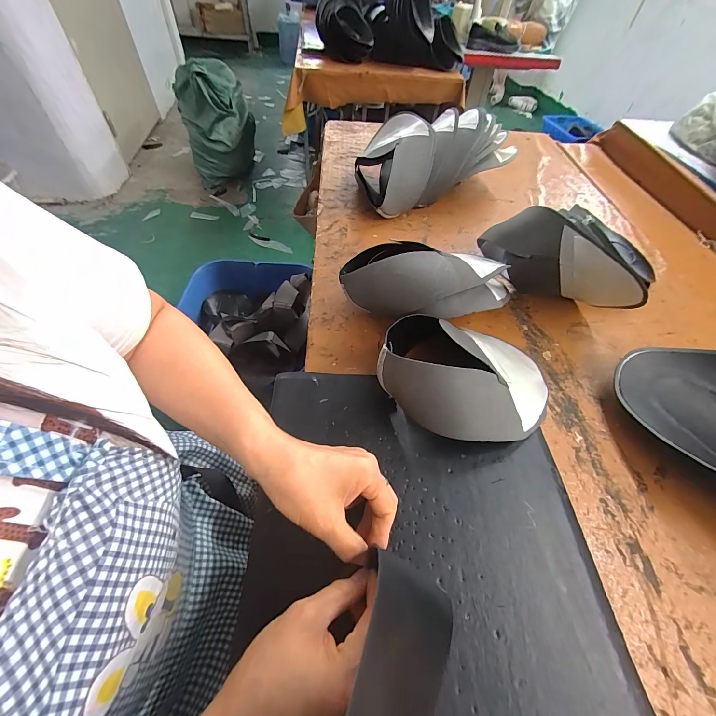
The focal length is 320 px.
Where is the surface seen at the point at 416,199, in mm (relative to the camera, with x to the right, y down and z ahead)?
(115, -315, 639)

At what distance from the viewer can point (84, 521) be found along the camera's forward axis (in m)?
0.172

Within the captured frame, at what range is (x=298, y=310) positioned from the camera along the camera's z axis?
1.168 m

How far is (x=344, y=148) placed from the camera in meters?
0.843

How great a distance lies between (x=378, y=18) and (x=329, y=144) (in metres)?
1.029

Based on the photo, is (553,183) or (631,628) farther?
(553,183)

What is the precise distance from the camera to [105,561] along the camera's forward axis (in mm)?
173

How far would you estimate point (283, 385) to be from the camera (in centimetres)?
38.4

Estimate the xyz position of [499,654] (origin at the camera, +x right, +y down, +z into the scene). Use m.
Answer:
(0.111, 0.232, 0.252)

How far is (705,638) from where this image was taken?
28.3 centimetres

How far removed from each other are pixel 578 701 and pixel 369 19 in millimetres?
2032

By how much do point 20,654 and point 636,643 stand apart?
1.396ft

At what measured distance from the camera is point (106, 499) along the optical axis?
0.596 ft

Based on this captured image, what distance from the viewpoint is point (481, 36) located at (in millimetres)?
1454

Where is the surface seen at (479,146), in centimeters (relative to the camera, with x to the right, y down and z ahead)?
(23.2, -40.2, 61.3)

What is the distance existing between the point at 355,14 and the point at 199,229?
1.206 m

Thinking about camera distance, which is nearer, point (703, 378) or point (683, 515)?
point (683, 515)

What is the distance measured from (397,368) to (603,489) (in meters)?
0.269

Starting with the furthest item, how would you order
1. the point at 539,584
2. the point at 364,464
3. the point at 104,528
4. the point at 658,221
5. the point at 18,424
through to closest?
1. the point at 658,221
2. the point at 539,584
3. the point at 364,464
4. the point at 104,528
5. the point at 18,424

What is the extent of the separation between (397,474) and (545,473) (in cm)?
15.8

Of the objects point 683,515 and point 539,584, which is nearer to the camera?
point 539,584

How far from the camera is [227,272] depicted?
1.334 m

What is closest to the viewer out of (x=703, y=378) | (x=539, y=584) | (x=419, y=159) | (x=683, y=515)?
(x=539, y=584)
